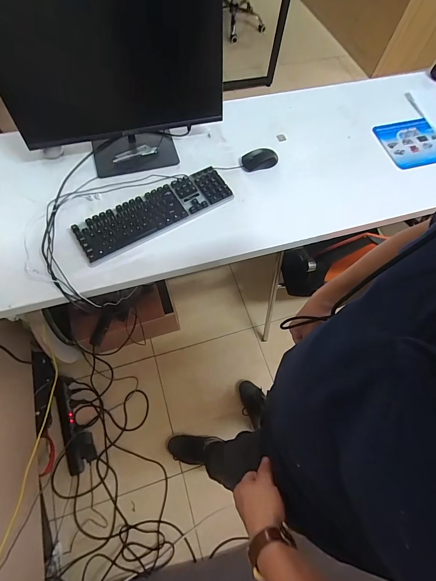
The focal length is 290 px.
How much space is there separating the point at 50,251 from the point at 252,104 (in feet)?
2.684

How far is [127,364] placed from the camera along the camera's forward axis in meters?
1.387

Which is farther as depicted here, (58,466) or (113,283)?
(58,466)

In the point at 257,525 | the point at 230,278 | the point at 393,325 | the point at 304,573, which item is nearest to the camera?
the point at 393,325

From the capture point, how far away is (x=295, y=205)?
0.934 m

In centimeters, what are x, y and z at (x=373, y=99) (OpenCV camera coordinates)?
(55.9, -68.4, 105.4)

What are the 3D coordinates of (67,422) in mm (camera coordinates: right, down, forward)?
(-632, 556, 1237)

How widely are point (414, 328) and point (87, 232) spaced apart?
735 mm

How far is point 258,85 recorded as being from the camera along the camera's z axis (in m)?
2.329

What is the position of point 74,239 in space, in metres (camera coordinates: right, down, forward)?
(-0.366, -0.131, 0.752)

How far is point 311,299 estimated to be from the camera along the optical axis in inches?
23.97

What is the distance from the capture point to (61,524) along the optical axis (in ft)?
3.665

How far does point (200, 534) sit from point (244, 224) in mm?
1189

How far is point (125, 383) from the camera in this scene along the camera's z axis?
1353 millimetres

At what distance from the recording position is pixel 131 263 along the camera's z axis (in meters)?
0.745

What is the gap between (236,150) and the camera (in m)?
0.949

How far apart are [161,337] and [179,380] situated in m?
0.223

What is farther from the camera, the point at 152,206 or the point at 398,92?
the point at 398,92

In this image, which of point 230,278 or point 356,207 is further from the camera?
point 230,278

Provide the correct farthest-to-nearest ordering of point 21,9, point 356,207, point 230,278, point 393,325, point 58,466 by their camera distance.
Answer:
point 230,278
point 58,466
point 356,207
point 21,9
point 393,325

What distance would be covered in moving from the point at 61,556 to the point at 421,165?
1855 mm

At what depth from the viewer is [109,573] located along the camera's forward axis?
3.502 ft

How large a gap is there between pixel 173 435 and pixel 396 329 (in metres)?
1.244
